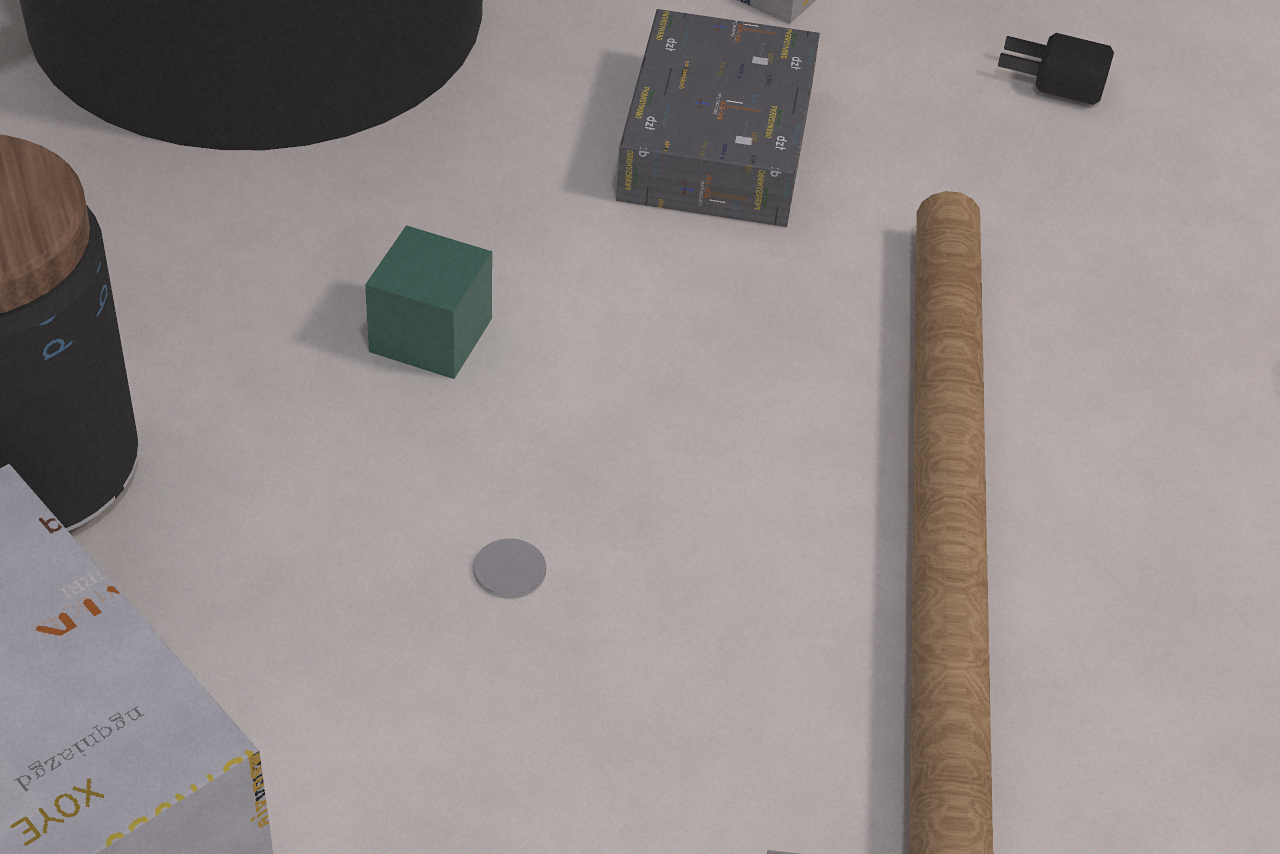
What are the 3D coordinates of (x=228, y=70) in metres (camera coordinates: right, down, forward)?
(-0.159, -0.138, 0.812)

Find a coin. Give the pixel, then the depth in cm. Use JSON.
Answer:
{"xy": [509, 568], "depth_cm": 70.4}

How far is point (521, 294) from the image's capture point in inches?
31.34

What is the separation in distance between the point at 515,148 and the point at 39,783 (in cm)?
36.8

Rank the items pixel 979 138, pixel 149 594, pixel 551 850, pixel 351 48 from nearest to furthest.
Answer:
pixel 551 850 < pixel 149 594 < pixel 351 48 < pixel 979 138

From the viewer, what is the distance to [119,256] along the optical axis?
0.798 m

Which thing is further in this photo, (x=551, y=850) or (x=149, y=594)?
(x=149, y=594)

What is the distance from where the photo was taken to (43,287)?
0.629 meters

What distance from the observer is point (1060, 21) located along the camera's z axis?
0.933 metres

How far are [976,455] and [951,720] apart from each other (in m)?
0.114

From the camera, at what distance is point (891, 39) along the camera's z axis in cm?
91.7

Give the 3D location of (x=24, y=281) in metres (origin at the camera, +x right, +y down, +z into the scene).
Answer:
(-0.182, -0.043, 0.622)

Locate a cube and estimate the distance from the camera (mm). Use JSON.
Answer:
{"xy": [429, 301], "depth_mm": 742}

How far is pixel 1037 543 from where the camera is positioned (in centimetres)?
72.7

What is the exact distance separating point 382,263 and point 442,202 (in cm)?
8.2

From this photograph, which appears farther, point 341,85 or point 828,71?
point 828,71

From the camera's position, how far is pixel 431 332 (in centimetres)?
75.1

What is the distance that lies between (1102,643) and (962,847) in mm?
116

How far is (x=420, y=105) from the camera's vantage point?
0.868 m
